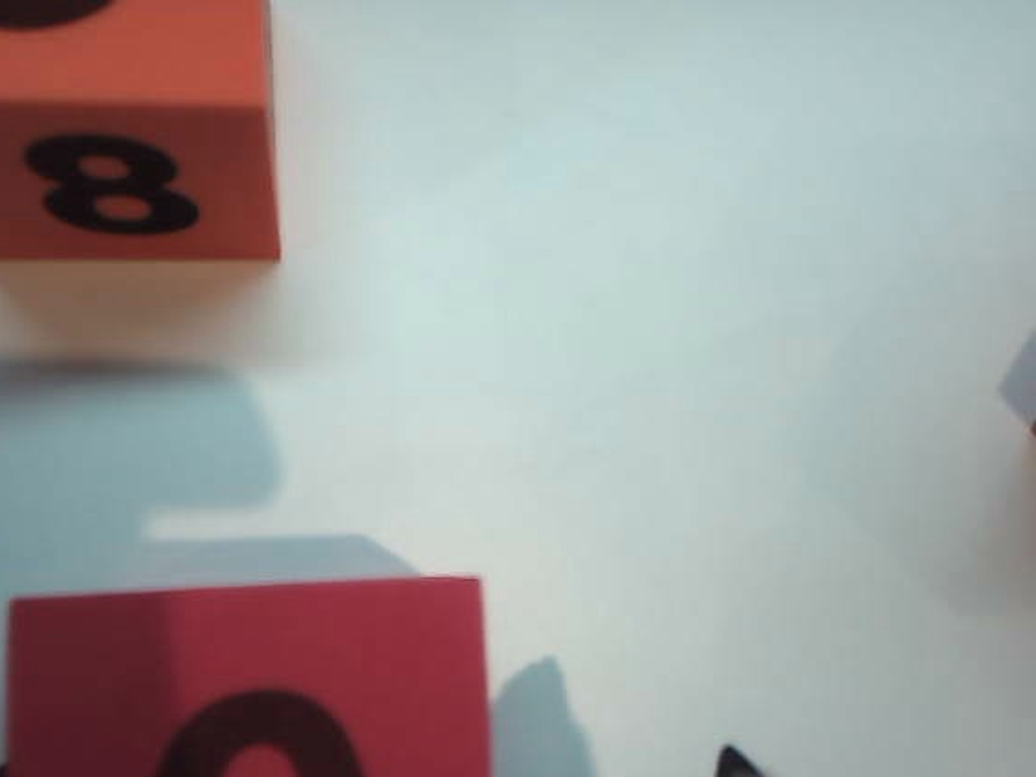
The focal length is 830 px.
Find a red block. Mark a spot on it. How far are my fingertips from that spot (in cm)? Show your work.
Where the fingertips would meet: at (383, 775), depth ≈ 9.5 cm
Red block: at (231, 732), depth ≈ 8.3 cm
Forward = object depth − fingertip depth = 8.3 − 9.5 = -1.2 cm
Right of the fingertips ≈ -1.4 cm
Down from the fingertips ≈ -0.9 cm
Distance = √(forward² + right² + down²) = √((-1.2)² + (-1.4)² + (-0.9)²) = 2.1 cm
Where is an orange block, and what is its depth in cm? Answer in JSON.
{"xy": [65, 129], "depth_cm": 10.3}
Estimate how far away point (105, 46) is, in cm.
9.8
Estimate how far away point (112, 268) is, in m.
0.144
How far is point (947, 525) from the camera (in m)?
0.164
